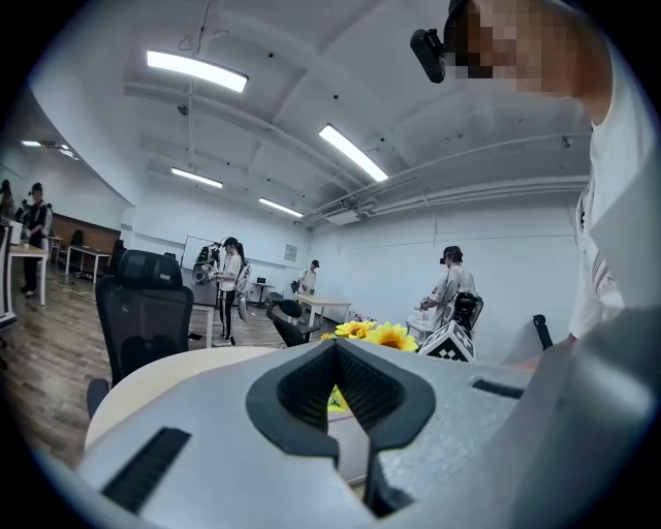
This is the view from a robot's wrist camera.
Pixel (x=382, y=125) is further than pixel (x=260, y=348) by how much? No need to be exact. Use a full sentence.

Compared with pixel (x=260, y=348), pixel (x=382, y=125) is farther from the lens by 1.3m.

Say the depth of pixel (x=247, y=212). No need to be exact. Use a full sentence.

The distance between the camera and pixel (x=247, y=212) comes out to 4.8m.

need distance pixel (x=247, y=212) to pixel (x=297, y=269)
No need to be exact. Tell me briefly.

The distance of pixel (x=247, y=212) from pixel (x=297, y=269) is about 2.8m.

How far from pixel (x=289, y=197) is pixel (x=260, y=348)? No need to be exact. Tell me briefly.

Straight-line distance, pixel (x=260, y=348) to pixel (x=289, y=197): 4.6m.

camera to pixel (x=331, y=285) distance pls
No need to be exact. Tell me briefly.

From the viewpoint of this photo, pixel (x=331, y=285) is 4.9m away.

